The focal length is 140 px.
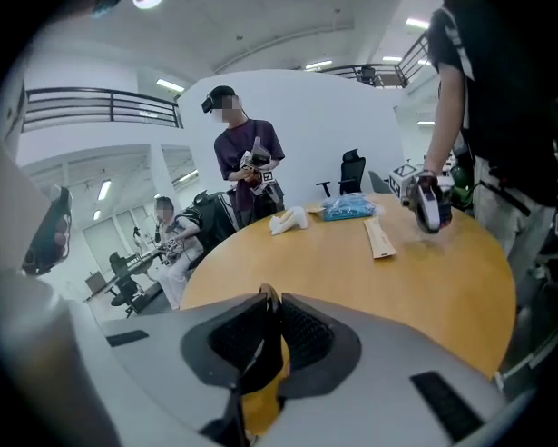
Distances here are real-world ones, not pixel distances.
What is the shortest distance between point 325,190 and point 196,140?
2641 mm

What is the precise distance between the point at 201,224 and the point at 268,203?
102.7cm

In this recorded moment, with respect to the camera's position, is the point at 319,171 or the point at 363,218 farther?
the point at 319,171

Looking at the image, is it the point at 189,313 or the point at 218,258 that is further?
the point at 218,258

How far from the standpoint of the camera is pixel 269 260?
38.8 cm

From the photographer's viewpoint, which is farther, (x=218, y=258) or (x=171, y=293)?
(x=171, y=293)

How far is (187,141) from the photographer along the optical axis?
2311 mm

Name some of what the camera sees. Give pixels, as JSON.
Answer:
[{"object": "calculator", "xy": [259, 347]}]

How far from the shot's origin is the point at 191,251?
124.4cm

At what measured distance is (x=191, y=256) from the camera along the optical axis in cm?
122.5

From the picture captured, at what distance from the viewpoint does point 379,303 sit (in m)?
0.171

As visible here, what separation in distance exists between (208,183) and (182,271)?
6.223 feet

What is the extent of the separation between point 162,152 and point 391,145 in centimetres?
407.9

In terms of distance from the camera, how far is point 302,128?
189.2 cm

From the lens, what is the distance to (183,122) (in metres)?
2.156

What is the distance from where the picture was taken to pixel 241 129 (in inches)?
31.67

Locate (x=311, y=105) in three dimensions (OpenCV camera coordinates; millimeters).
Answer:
(512, -1833, 1733)

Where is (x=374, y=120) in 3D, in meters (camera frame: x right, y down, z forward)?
(1.541, -1.669, 1.654)
